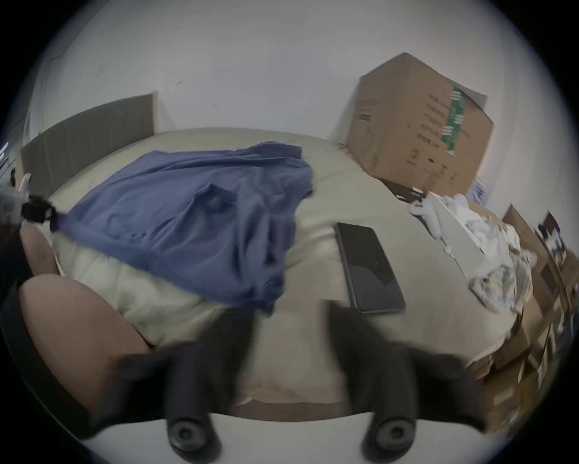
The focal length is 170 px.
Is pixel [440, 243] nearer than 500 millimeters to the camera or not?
Yes
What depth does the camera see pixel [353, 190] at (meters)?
Looks like 0.389 meters.
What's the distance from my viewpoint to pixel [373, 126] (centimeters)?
Pixel [373, 126] sits about 56.1 centimeters away.
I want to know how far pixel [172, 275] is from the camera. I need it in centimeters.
Around 14.7 centimeters.
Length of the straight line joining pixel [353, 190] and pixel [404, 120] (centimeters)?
I'd say 36.0 centimeters.
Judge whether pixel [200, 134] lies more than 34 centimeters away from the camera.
Yes
